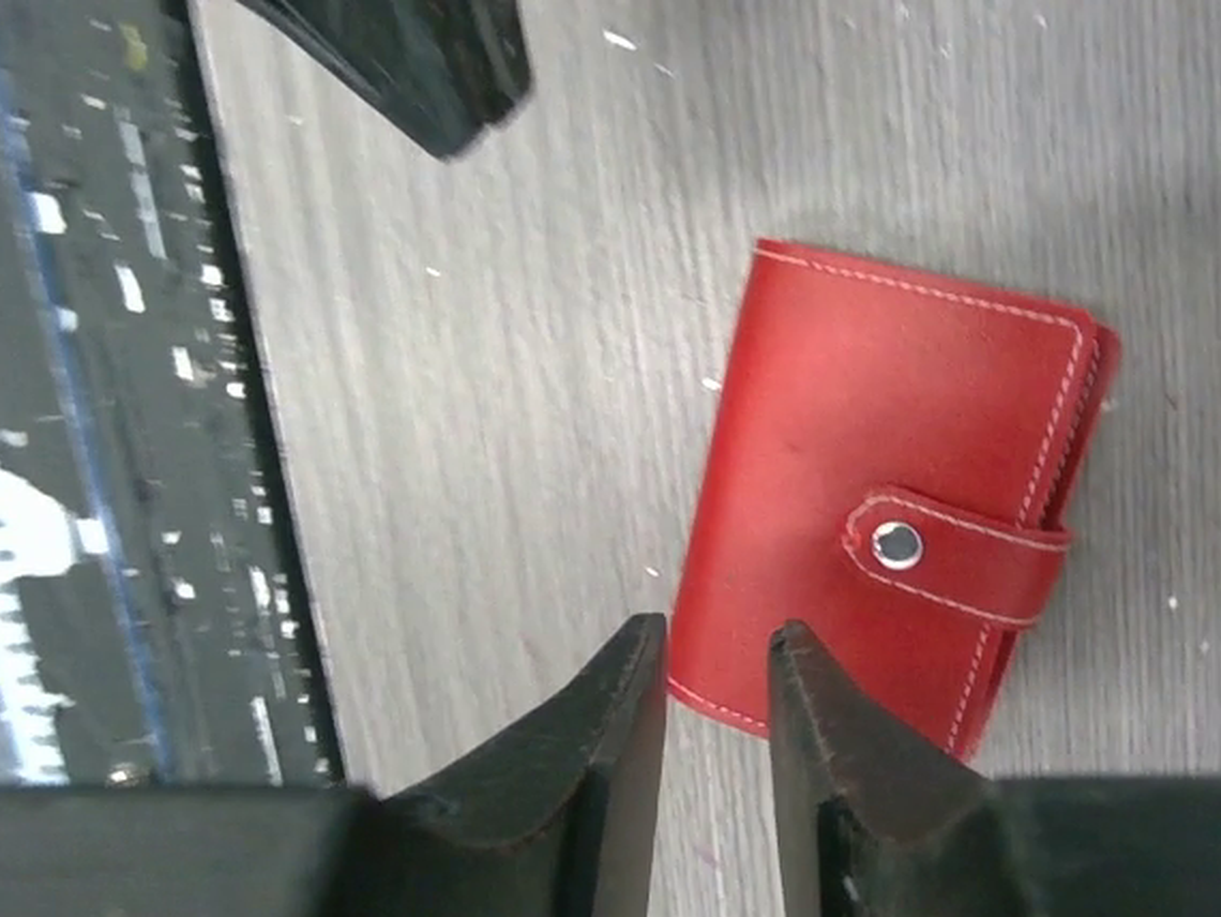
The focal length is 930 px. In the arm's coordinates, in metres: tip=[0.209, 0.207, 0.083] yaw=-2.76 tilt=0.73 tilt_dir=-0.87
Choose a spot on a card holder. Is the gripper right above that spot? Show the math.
Card holder: pixel (913, 384)
Where the gripper would land: (779, 568)
Offset right in the image: about 0.026 m
Offset up in the image: about 0.039 m
Image right, in the arm's axes = (cos(yaw), sin(yaw)) = (cos(-2.76), sin(-2.76)) = (-0.928, -0.372)
Image up, in the arm's axes = (-sin(yaw), cos(yaw)) = (0.372, -0.928)
Move = offset right * image right + offset up * image up = 0.026 * (-0.928, -0.372) + 0.039 * (0.372, -0.928) = (-0.010, -0.046) m
Goal = tip + move = (0.209, 0.207) + (-0.010, -0.046) = (0.199, 0.161) m
Length of the move = sqrt((-0.010)^2 + (-0.046)^2) = 0.047 m
Lined up (within 0.02 m)? 0.047 >= 0.02, so no
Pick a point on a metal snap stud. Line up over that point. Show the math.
Metal snap stud: pixel (896, 536)
Where the gripper would land: (779, 568)
Offset right in the image: about 0.024 m
Offset up in the image: about 0.010 m
Image right, in the arm's axes = (cos(yaw), sin(yaw)) = (cos(-2.76), sin(-2.76)) = (-0.928, -0.372)
Image up, in the arm's axes = (-sin(yaw), cos(yaw)) = (0.372, -0.928)
Move = offset right * image right + offset up * image up = 0.024 * (-0.928, -0.372) + 0.010 * (0.372, -0.928) = (-0.019, -0.018) m
Goal = tip + move = (0.209, 0.207) + (-0.019, -0.018) = (0.190, 0.189) m
Length of the move = sqrt((-0.019)^2 + (-0.018)^2) = 0.026 m
Lined up before the move (within 0.02 m)? 0.026 >= 0.02, so no
